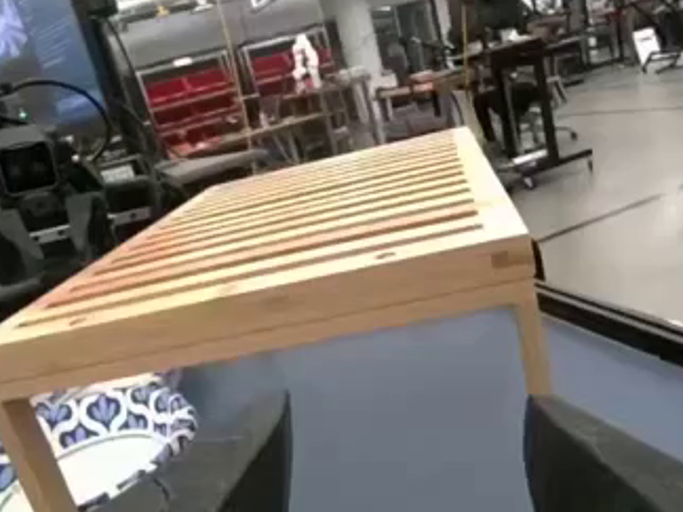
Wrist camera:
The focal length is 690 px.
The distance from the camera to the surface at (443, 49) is 5.74 m.
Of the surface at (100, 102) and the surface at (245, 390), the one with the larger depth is the surface at (100, 102).
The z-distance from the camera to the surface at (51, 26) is 1.20 m.
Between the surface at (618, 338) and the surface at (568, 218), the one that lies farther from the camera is the surface at (568, 218).
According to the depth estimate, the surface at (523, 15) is 5.52 m from the camera.
